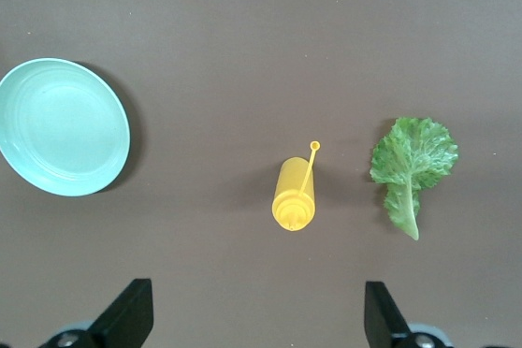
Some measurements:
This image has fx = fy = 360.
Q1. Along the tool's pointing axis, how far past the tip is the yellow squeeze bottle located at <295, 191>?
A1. 23.4cm.

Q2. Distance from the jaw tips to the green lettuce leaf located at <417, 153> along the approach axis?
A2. Roughly 34.5cm ahead of the tips.

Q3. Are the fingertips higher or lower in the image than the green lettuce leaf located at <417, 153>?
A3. The fingertips are lower in the image.

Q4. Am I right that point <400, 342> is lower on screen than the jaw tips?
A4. Yes.

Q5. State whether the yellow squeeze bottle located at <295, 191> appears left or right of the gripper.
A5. Right, I think.

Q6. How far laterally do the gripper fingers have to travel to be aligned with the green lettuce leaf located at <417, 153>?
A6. About 19.8cm to the right.

